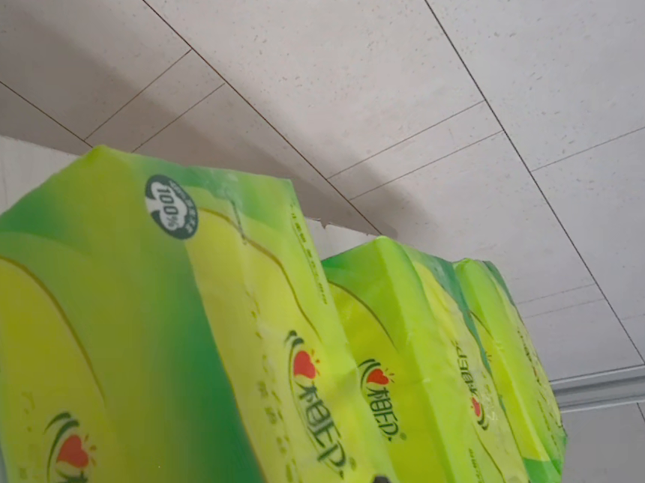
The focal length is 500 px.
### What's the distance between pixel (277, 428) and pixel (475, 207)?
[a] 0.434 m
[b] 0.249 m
a

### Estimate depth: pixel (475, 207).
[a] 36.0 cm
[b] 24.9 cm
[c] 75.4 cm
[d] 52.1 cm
d

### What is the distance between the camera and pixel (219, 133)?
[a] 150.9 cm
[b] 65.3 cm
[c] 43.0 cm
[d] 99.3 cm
c

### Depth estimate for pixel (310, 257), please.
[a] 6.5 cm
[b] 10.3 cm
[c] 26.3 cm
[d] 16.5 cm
d

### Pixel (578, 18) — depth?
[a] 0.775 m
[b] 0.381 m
b

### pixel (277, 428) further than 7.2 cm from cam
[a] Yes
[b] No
a

